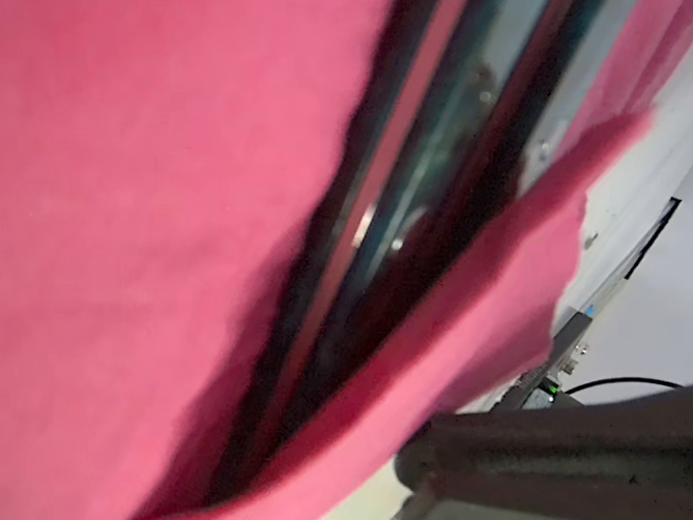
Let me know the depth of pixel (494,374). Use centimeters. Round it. Approx. 13 centimetres
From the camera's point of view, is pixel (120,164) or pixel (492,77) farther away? Pixel (492,77)
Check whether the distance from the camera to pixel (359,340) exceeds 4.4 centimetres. Yes
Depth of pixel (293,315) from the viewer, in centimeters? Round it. Approx. 8 centimetres
